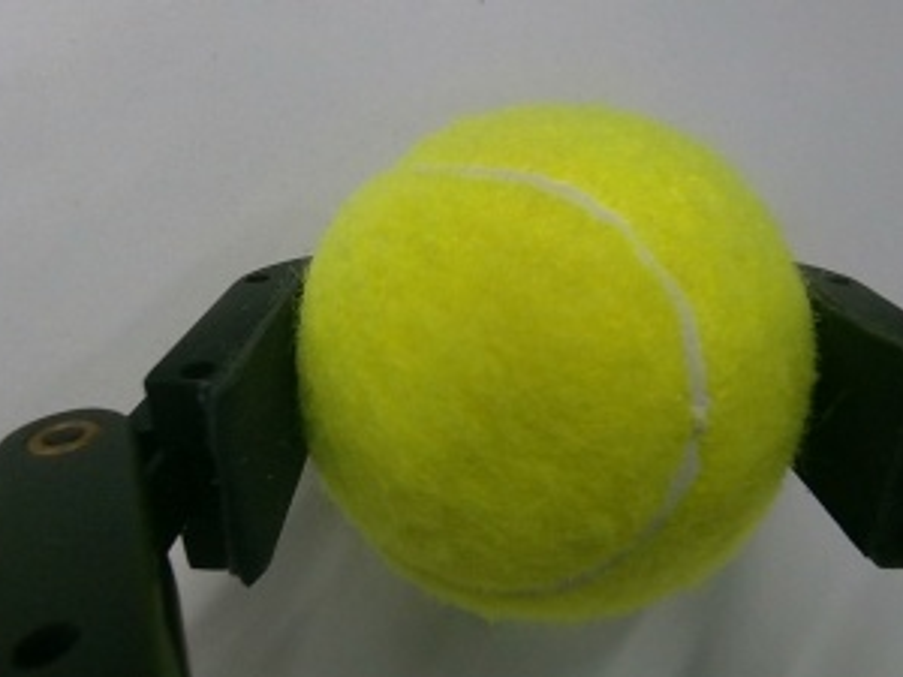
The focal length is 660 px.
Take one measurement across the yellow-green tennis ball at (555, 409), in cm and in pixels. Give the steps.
Real span ≈ 5.1 cm
Endpoints: (555, 106), (555, 618)
Span in the image = 618 − 106 = 512 px
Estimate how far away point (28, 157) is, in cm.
12.0
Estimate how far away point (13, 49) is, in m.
0.125
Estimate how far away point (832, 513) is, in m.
0.092
